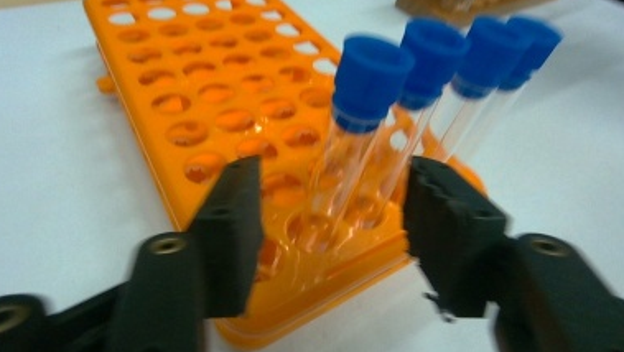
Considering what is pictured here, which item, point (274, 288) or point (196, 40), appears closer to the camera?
point (274, 288)

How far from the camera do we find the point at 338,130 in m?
0.090

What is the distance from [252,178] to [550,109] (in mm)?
297

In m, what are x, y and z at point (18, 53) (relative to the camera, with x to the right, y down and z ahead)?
(-0.215, -0.090, 0.253)

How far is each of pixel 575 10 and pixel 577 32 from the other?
0.220 ft

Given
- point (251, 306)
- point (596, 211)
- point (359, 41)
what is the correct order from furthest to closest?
point (596, 211)
point (251, 306)
point (359, 41)

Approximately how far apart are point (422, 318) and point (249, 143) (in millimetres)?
112

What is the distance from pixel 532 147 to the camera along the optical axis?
0.853 ft

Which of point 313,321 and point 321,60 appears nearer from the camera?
point 313,321

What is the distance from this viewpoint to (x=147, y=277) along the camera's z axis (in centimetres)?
6.0

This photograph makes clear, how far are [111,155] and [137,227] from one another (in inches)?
2.17

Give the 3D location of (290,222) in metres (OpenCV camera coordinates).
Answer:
(-0.008, 0.017, 0.133)

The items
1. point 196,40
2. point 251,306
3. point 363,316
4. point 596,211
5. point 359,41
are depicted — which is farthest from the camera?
point 596,211

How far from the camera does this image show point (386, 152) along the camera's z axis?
0.098 meters

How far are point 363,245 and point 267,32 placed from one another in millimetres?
155

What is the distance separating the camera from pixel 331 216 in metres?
0.126

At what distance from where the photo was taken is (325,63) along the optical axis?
0.709 feet

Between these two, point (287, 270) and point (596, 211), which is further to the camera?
point (596, 211)

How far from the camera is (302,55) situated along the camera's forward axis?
0.209 meters

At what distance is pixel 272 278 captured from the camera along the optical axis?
0.385 ft

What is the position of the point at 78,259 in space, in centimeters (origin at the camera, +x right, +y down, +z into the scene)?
(-10.8, 3.9, 16.1)

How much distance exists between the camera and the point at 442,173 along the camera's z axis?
0.091m

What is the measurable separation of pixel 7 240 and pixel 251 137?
12.5 centimetres
